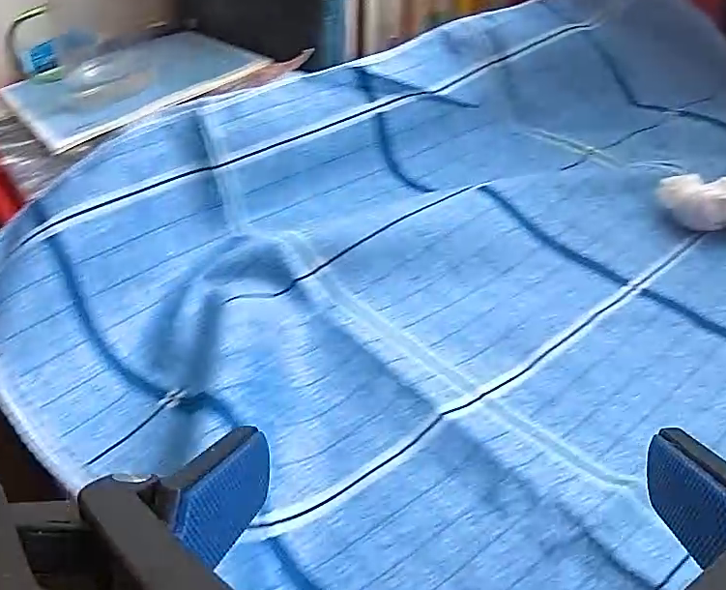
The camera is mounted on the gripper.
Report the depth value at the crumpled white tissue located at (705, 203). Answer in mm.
353
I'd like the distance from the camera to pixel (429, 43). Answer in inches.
17.7
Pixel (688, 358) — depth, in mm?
291
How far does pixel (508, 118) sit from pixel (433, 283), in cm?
18.4
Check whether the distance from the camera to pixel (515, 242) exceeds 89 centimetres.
no
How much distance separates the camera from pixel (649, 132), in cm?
47.0
